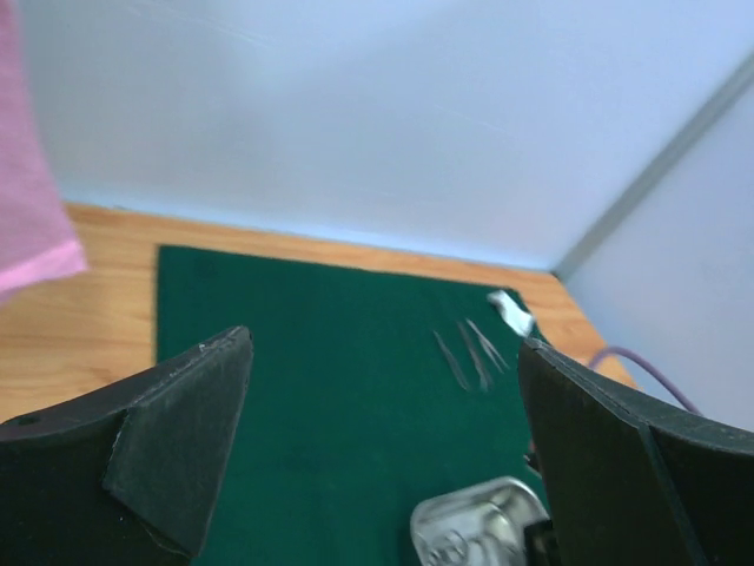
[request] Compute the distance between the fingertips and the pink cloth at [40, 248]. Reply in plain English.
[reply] I estimate 23.2cm.
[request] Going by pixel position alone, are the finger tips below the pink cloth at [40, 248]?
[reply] Yes.
